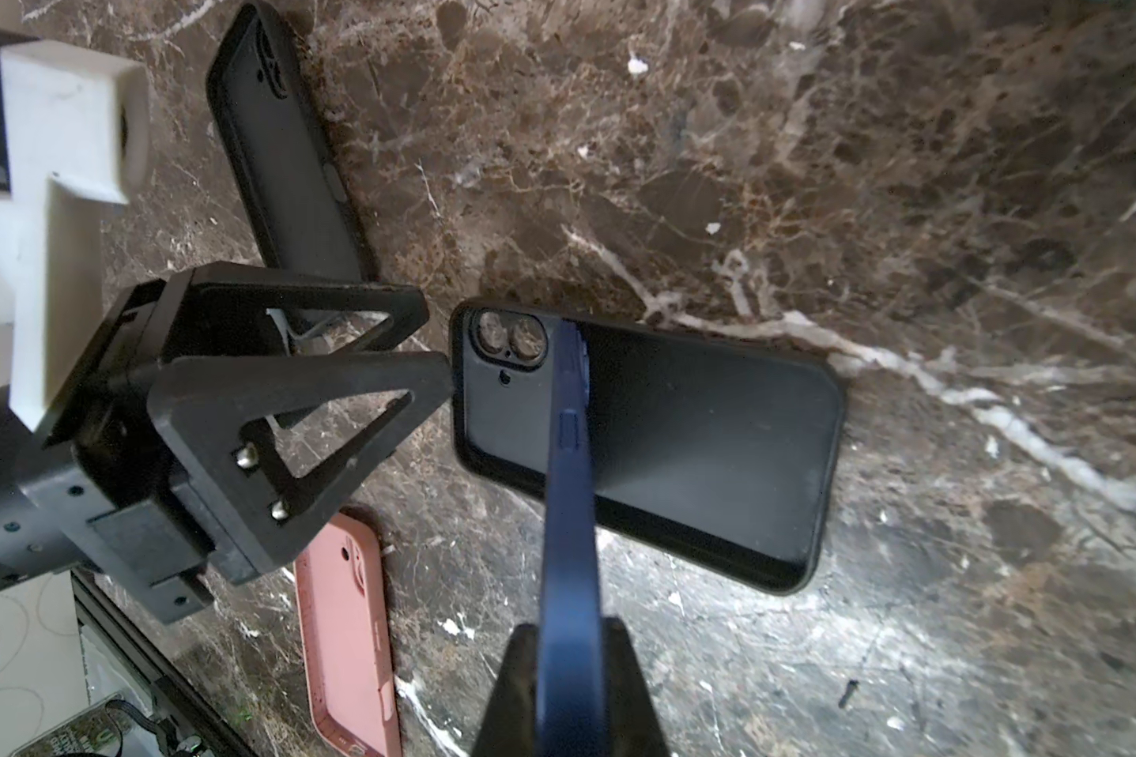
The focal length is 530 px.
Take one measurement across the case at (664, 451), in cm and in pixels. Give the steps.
Real size ≈ 15.4 cm
Opposite edges: (453, 413), (830, 482)
Size in pixels = sqrt((830 - 453)^2 + (482 - 413)^2) = 383 px
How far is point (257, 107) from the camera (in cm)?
28.1
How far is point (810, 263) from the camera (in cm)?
15.8
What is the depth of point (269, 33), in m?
0.253
